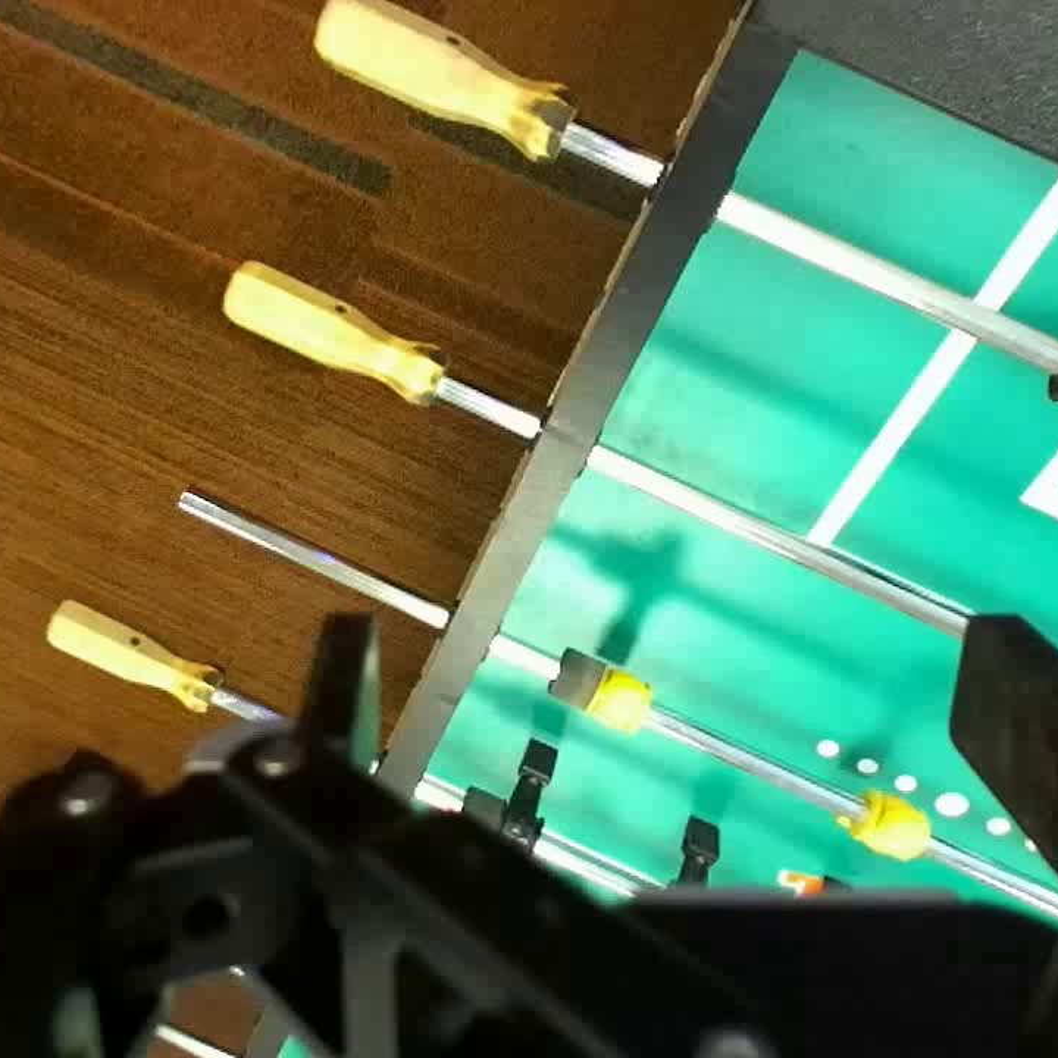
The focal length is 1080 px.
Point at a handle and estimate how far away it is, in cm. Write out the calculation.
Location: (279, 306)
Opposite edges: (229, 285), (439, 381)
Size in pixels = sqrt((439 - 229)^2 + (381 - 285)^2) = 231 px
True size: about 12.5 cm
Distance = focal length * true size / size in pixels = 1080 * 12.5 / 231 = 58.4 cm
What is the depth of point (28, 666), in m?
2.033
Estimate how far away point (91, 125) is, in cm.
143.9
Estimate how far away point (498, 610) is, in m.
0.637
